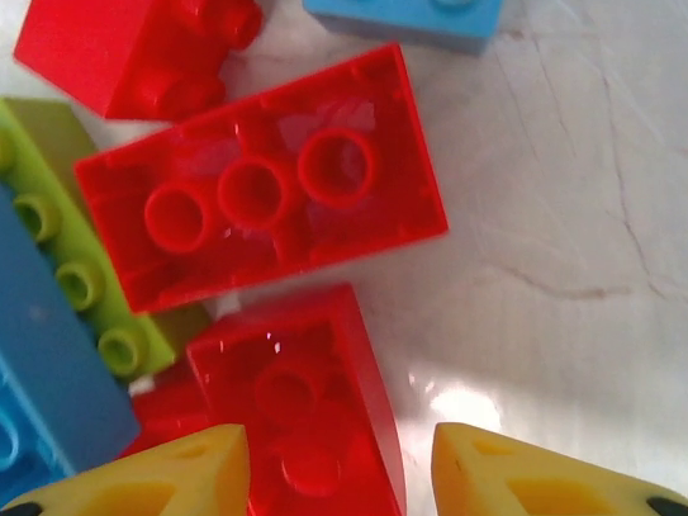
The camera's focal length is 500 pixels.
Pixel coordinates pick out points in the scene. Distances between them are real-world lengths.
Pixel 631,323 lies at a distance from pixel 588,421 of about 2.4cm.
The image puts pixel 398,50 at a depth of 7.7cm.
Measured point to point, pixel 292,426 and pixel 460,230 are 5.3cm apart.
The camera is separated from pixel 292,426 by 9.9cm.
The distance from the camera to pixel 631,323 is 10.3cm.
Between pixel 398,50 and pixel 298,430, the distance is 7.2cm.
Measured from the camera, pixel 588,421 is 11.0cm away.
